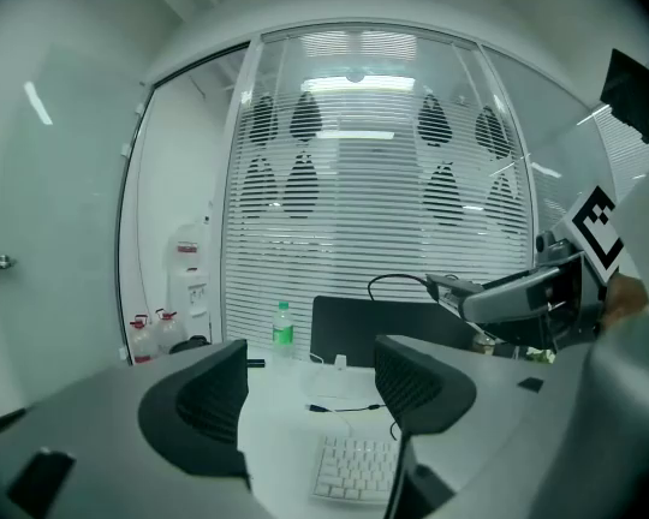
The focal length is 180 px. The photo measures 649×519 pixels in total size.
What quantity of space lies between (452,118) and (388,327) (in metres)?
0.851

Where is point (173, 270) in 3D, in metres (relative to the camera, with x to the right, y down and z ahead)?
(-1.372, 0.116, 1.341)

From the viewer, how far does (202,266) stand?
63.06 inches

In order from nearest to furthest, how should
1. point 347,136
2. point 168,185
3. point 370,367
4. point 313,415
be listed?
point 313,415 → point 370,367 → point 347,136 → point 168,185

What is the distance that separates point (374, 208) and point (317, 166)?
25.6 centimetres

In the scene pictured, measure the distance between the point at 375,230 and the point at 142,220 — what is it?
5.482ft

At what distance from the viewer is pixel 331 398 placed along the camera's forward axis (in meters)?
0.418

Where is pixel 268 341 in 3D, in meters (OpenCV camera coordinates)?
(-0.205, 0.311, 0.626)

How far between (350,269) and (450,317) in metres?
0.361

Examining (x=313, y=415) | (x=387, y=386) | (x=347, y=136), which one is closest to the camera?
(x=387, y=386)

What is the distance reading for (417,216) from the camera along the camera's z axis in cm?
58.4

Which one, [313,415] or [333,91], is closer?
[313,415]

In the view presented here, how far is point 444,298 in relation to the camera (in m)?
0.166

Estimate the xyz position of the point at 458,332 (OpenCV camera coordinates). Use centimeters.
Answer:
(44.1, 23.9, 50.8)

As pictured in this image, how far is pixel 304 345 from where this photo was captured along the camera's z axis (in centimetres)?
58.6

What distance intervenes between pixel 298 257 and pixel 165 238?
1.498 meters

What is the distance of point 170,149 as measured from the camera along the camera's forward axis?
3.640 feet

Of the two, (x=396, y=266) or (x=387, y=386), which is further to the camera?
(x=396, y=266)

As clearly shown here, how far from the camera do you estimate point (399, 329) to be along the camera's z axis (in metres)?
0.528

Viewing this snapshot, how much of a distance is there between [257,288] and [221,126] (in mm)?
2386

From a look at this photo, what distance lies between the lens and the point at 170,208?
4.228ft

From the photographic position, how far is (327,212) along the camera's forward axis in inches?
24.09

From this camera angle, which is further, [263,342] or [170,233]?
[170,233]
